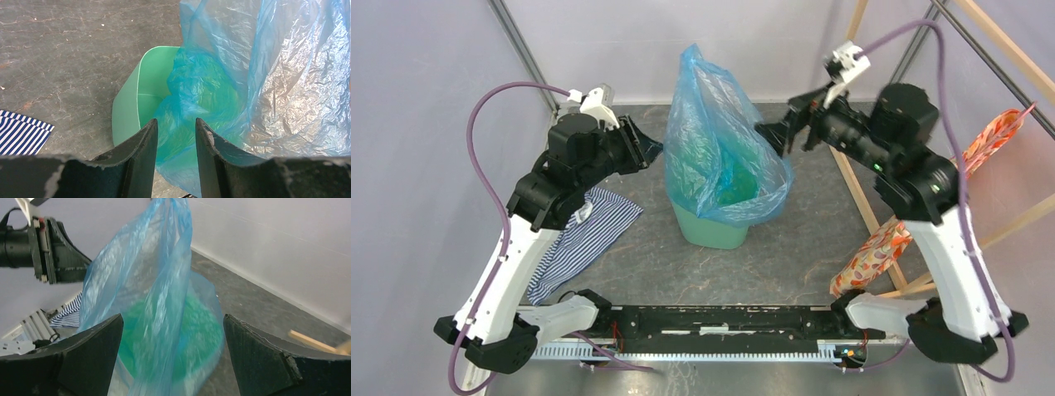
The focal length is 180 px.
* **Euclidean the surface at (113, 54)–the surface at (127, 84) (millimeters):** 232
* **farther from lens, the surface at (22, 108) or the surface at (113, 54):** surface at (113, 54)
* **camera-to-surface at (116, 18) distance (millimeters):** 554
* **the surface at (153, 111) or the surface at (328, 184) in front:** surface at (328, 184)
* **the surface at (51, 101) distance to camera (millimeters):** 418
* **distance the surface at (328, 184) to the surface at (153, 111) (millimeters):** 524
